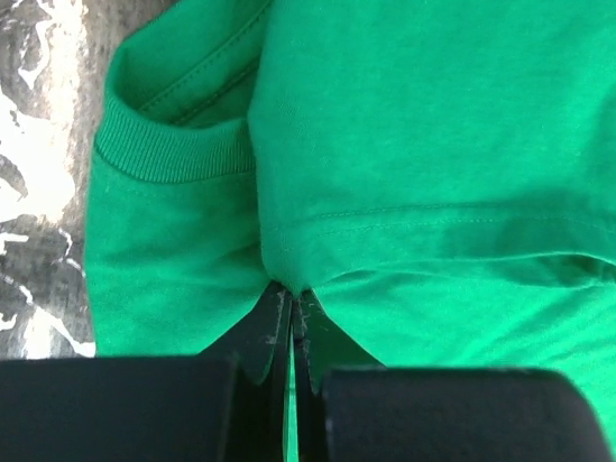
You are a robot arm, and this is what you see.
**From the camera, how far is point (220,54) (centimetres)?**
12

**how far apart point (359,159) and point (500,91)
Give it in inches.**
2

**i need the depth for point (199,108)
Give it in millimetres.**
125

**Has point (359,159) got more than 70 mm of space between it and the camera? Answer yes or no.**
Yes

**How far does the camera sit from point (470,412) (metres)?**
0.03

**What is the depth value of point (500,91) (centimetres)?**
14

